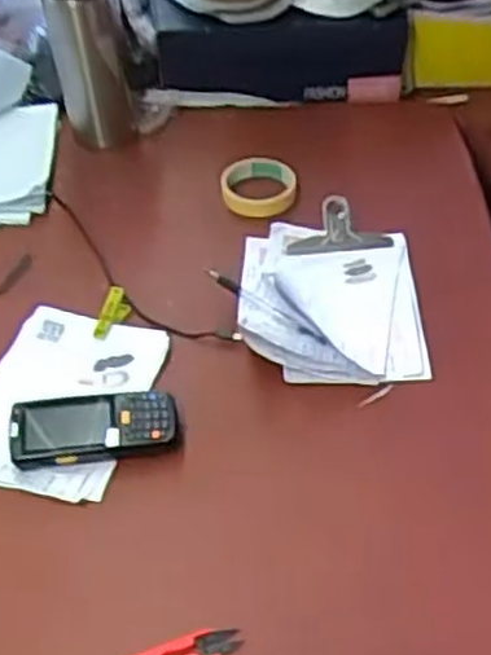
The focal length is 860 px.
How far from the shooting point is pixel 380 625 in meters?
0.65

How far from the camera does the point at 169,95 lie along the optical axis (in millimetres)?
1198

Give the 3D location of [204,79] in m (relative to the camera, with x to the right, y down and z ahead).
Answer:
(-0.048, -0.313, 1.198)

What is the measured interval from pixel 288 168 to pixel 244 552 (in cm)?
54.1

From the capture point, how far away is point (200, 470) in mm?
749

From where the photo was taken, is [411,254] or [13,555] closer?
[13,555]

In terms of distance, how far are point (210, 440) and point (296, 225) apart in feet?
0.98

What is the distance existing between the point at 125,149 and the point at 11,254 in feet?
0.75

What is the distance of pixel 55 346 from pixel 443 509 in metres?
0.43

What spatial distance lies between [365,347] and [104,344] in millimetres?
263

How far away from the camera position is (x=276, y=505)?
71.1cm

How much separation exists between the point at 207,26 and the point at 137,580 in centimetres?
75.3

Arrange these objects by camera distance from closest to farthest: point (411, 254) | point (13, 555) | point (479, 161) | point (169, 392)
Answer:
point (13, 555) < point (169, 392) < point (411, 254) < point (479, 161)

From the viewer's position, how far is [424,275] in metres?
0.98

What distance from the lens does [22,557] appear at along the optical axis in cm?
71.3

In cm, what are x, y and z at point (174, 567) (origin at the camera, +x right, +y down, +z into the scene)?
(-5.9, 19.6, 68.9)

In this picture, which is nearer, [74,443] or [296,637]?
[296,637]

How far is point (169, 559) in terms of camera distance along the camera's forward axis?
0.69 metres

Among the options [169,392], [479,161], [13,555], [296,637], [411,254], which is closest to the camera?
[296,637]

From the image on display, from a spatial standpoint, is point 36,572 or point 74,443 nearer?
point 36,572

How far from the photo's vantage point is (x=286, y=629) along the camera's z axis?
64.8 centimetres

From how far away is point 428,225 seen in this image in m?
1.02

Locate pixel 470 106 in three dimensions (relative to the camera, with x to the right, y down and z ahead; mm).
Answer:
(303, -290, 1182)
